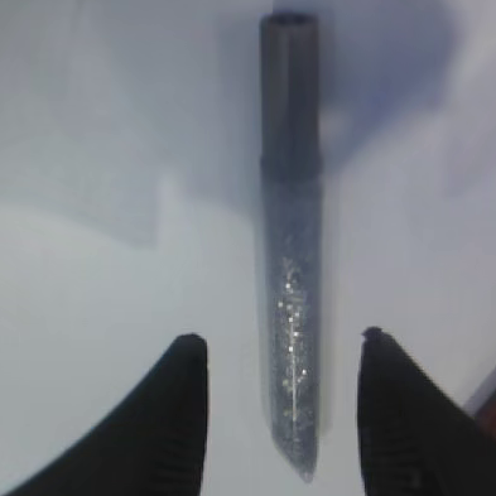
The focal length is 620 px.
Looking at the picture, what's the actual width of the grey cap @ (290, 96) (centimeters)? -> approximately 1.2 centimeters
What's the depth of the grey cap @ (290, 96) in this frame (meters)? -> approximately 0.131 meters
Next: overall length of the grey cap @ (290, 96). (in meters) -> approximately 0.035 meters
